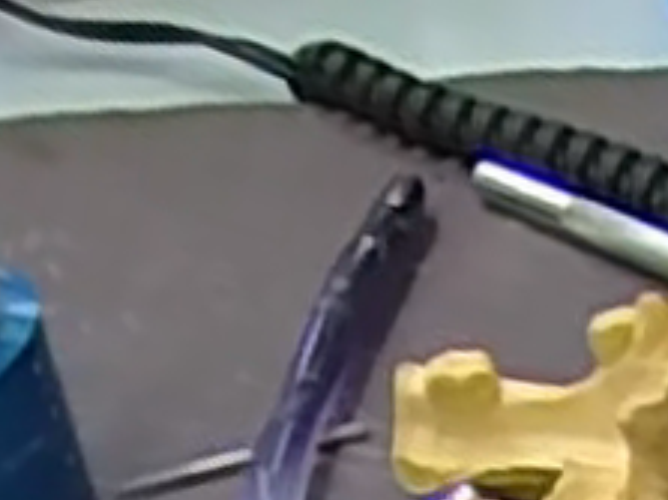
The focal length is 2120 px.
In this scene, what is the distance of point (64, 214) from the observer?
0.464 metres

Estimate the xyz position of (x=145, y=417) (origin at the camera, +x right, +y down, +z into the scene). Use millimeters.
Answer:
(-33, 29, 381)

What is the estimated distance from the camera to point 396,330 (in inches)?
15.71

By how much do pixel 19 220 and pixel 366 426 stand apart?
0.417 ft

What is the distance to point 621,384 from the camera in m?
0.321

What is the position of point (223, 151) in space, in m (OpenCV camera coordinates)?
(-0.024, -0.022, 0.477)

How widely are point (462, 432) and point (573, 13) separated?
29.6 cm

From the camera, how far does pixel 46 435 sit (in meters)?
0.344

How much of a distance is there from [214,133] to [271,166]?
1.19 inches

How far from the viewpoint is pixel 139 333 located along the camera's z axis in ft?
1.345

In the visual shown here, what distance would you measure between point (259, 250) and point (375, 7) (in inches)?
9.04

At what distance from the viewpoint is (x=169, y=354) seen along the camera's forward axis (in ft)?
1.316

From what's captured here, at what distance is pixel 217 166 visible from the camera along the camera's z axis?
470 millimetres

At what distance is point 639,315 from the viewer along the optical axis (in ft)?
1.037

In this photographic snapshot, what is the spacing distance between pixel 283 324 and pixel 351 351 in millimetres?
27

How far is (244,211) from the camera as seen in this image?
17.50 inches

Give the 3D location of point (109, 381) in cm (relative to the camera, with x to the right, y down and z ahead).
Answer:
(-4.0, 2.4, 39.2)
